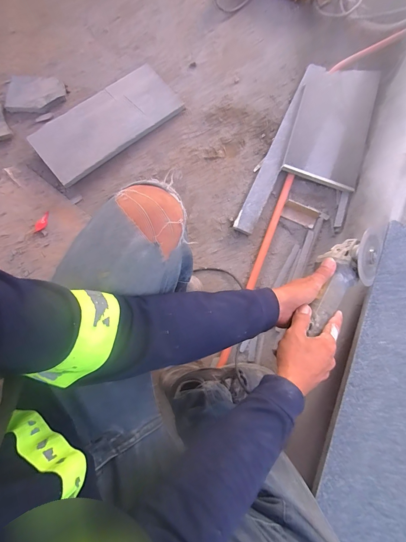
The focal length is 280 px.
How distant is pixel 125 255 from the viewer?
0.333 m

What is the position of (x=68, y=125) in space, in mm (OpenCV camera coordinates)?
(-407, -440, 843)

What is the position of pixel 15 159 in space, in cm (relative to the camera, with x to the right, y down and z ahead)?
(-57.7, -34.3, 84.9)

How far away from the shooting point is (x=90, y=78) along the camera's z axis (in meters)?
0.904

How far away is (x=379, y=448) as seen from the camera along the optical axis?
0.505 m

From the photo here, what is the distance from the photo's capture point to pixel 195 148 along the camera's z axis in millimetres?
881

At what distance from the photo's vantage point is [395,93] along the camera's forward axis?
835mm

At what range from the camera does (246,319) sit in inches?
16.92

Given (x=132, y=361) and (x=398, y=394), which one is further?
(x=398, y=394)

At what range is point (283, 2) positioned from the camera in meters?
0.985

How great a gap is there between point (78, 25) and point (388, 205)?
3.675 feet

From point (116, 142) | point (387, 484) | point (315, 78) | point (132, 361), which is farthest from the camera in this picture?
point (315, 78)

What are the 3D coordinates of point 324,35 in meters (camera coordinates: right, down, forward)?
(0.404, -0.785, 0.965)

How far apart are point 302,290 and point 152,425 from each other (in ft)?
1.023

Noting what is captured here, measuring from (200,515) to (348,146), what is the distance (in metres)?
1.048

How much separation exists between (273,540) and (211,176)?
80.6 cm

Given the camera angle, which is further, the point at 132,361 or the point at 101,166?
the point at 101,166

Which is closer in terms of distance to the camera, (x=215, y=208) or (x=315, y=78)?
(x=215, y=208)

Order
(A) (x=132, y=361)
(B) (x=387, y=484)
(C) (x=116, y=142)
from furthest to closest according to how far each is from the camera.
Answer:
(C) (x=116, y=142) → (B) (x=387, y=484) → (A) (x=132, y=361)

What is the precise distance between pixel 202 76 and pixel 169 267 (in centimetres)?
84.0

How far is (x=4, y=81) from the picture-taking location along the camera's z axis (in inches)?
34.47

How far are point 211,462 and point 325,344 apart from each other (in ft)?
0.779

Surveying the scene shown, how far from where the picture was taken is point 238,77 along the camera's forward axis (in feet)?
3.070
